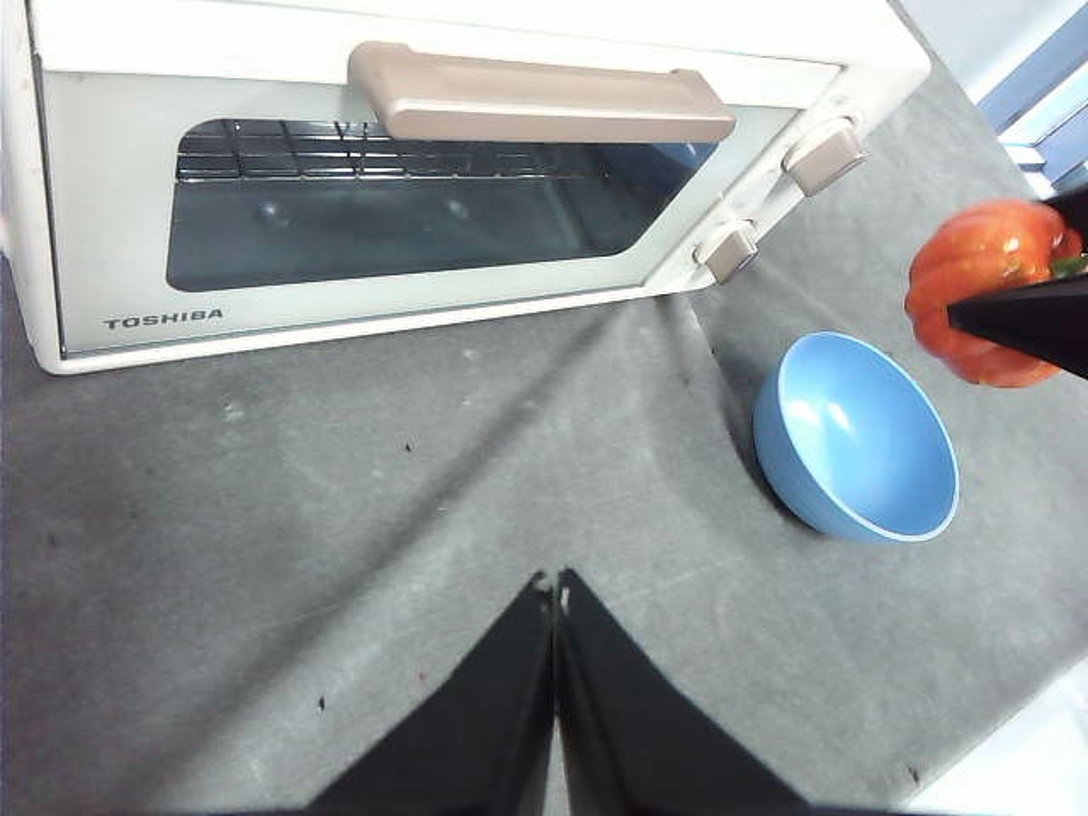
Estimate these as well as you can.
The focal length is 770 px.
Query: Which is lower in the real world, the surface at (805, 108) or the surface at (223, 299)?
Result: The surface at (223, 299).
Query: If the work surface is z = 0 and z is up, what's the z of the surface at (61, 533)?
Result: Roughly 0.0 centimeters.
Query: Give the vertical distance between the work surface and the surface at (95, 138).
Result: Roughly 15.4 centimeters.
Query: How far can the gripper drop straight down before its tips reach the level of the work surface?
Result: Roughly 22.4 centimeters.
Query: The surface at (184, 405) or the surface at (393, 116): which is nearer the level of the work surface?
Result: The surface at (184, 405).
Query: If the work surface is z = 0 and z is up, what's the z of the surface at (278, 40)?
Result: Roughly 19.2 centimeters.
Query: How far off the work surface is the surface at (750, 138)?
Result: Roughly 15.5 centimeters.
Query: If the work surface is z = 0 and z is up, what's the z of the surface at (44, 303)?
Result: Roughly 7.1 centimeters.
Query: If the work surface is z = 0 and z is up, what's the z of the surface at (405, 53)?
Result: Roughly 19.5 centimeters.
